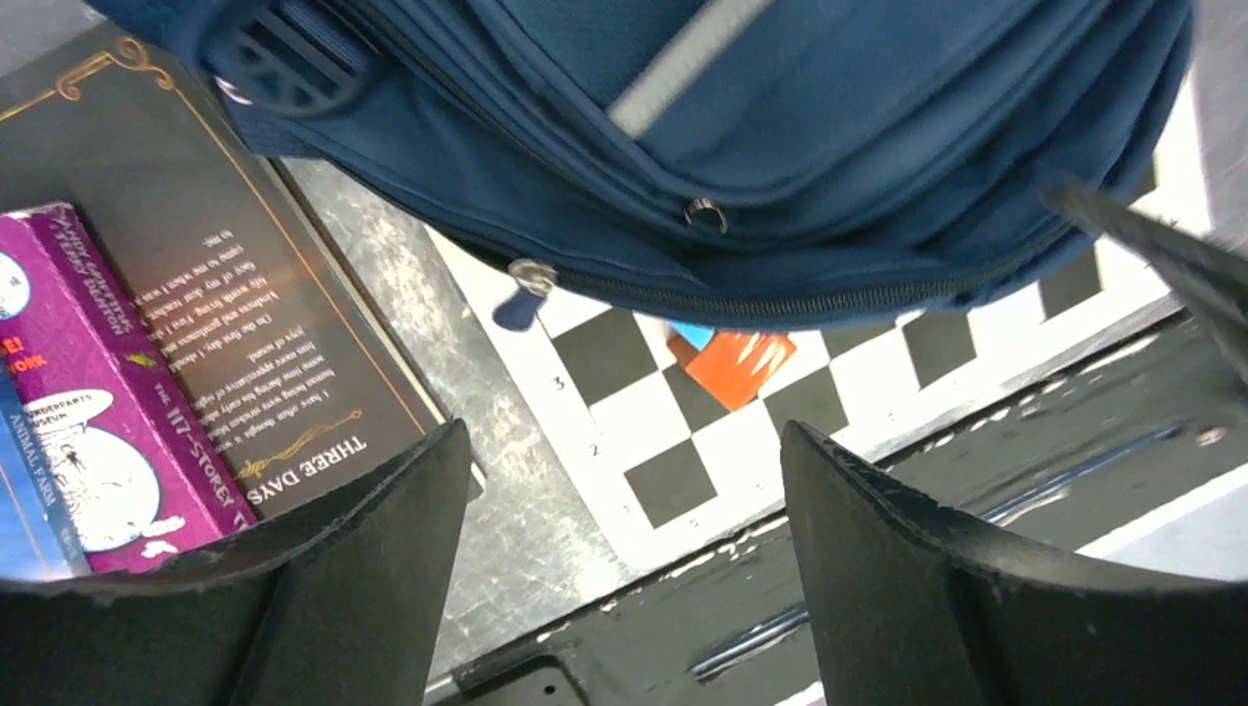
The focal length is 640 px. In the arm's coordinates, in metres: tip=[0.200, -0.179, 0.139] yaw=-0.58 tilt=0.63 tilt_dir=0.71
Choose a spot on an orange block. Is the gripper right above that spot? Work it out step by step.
Orange block: at (739, 361)
Where the gripper would land: (570, 316)
Error right in the image ~ 0.065 m
Error up in the image ~ -0.015 m
Image right, in the arm's axes = (cos(yaw), sin(yaw)) = (cos(-0.58), sin(-0.58)) = (0.836, -0.548)
Image up, in the arm's axes = (-sin(yaw), cos(yaw)) = (0.548, 0.836)
Move = error right * image right + error up * image up = 0.065 * (0.836, -0.548) + (-0.015) * (0.548, 0.836) = (0.046, -0.048) m
New position = tip + move = (0.200, -0.179) + (0.046, -0.048) = (0.246, -0.227) m
Distance to move = sqrt(0.046**2 + (-0.048)**2) = 0.066 m
Lined up (within 0.02 m)? 0.066 >= 0.02, so no
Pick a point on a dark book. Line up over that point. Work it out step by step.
Dark book: at (309, 397)
Where the gripper would land: (570, 316)
Error right in the image ~ -0.106 m
Error up in the image ~ -0.025 m
Image right, in the arm's axes = (cos(yaw), sin(yaw)) = (cos(-0.58), sin(-0.58)) = (0.836, -0.548)
Image up, in the arm's axes = (-sin(yaw), cos(yaw)) = (0.548, 0.836)
Move = error right * image right + error up * image up = -0.106 * (0.836, -0.548) + (-0.025) * (0.548, 0.836) = (-0.102, 0.037) m
New position = tip + move = (0.200, -0.179) + (-0.102, 0.037) = (0.098, -0.142) m
Distance to move = sqrt((-0.102)**2 + 0.037**2) = 0.109 m
Lined up already (within 0.02 m)? 0.109 >= 0.02, so no
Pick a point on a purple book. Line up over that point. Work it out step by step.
Purple book: at (153, 499)
Where the gripper would land: (570, 316)
Error right in the image ~ -0.156 m
Error up in the image ~ -0.052 m
Image right, in the arm's axes = (cos(yaw), sin(yaw)) = (cos(-0.58), sin(-0.58)) = (0.836, -0.548)
Image up, in the arm's axes = (-sin(yaw), cos(yaw)) = (0.548, 0.836)
Move = error right * image right + error up * image up = -0.156 * (0.836, -0.548) + (-0.052) * (0.548, 0.836) = (-0.159, 0.042) m
New position = tip + move = (0.200, -0.179) + (-0.159, 0.042) = (0.041, -0.137) m
Distance to move = sqrt((-0.159)**2 + 0.042**2) = 0.164 m
Lined up already (within 0.02 m)? 0.164 >= 0.02, so no
